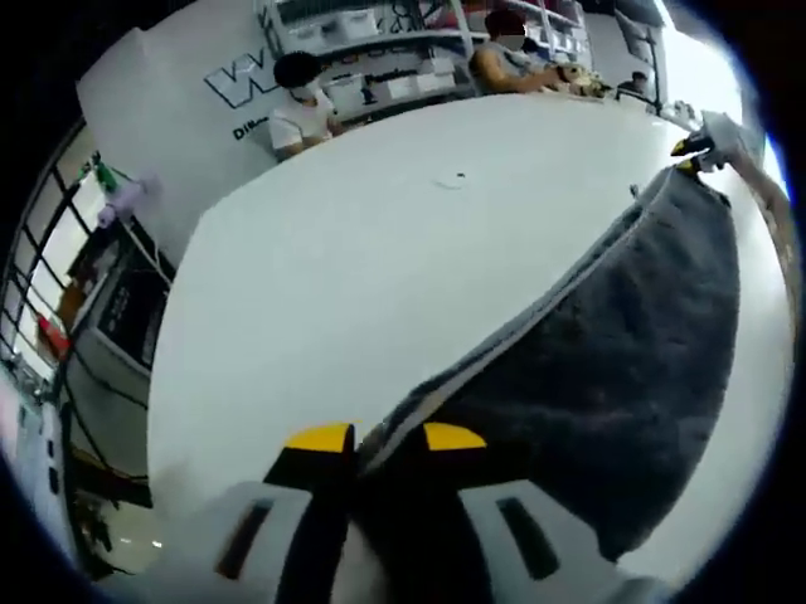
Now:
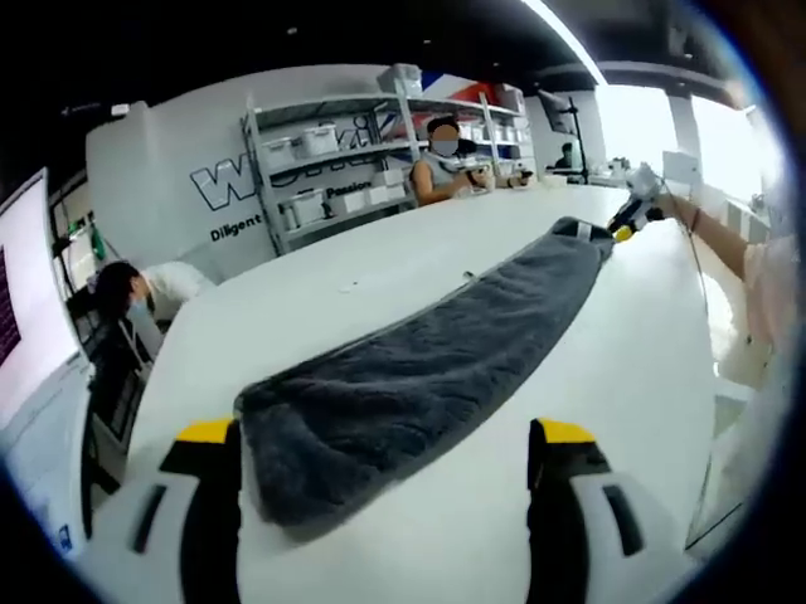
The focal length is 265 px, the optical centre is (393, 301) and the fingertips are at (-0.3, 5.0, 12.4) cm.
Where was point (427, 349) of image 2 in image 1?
[649, 334]
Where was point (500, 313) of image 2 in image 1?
[692, 283]
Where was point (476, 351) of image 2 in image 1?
[694, 345]
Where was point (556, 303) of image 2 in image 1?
[729, 285]
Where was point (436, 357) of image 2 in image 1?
[664, 352]
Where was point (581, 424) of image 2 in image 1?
out of view
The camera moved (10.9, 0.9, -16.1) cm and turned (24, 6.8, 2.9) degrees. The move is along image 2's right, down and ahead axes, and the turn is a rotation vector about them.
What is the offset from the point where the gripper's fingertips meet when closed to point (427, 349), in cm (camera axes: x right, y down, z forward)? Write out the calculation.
Match in image 1: (649, 334)
Lens distortion: too large to triangulate
Estimated depth ≈ 26.4 cm
Right of the camera = (x - centre x) * depth / focal length = (427 - 393) * 26.4 / 265 = 3.4 cm
Down from the camera = (y - centre y) * depth / focal length = (349 - 301) * 26.4 / 265 = 4.8 cm
From the fingertips = (right, down, depth) - fingertips = (3.4, 4.8, 26.4) - (-0.3, 5.0, 12.4) = (3.7, -0.2, 14.0) cm
Between the fingers? no
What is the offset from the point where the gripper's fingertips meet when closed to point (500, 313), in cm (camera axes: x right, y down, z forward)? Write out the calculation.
Match in image 1: (692, 283)
Lens distortion: too large to triangulate
Estimated depth ≈ 29.3 cm
Right of the camera ≈ 12.5 cm
Down from the camera ≈ 1.5 cm
From the fingertips = (right, down, depth) - fingertips = (12.5, 1.5, 29.3) - (-0.3, 5.0, 12.4) = (12.8, -3.5, 16.9) cm
Between the fingers? no
